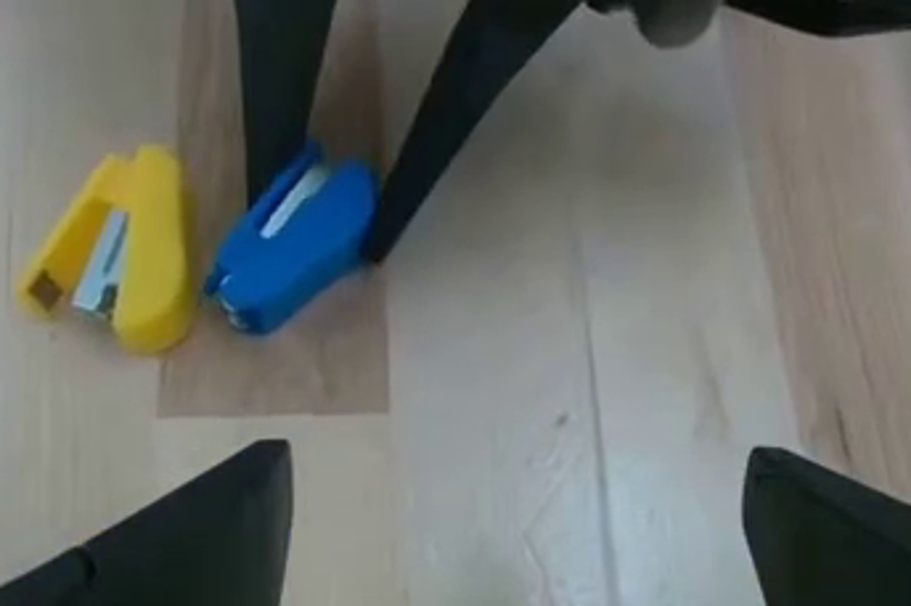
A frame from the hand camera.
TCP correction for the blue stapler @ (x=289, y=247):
left: 4.0 cm, then up: 1.2 cm
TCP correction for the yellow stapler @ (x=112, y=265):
left: 7.4 cm, then up: 0.9 cm
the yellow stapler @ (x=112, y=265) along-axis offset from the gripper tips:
6.4 cm
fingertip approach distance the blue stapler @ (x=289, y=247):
6.8 cm
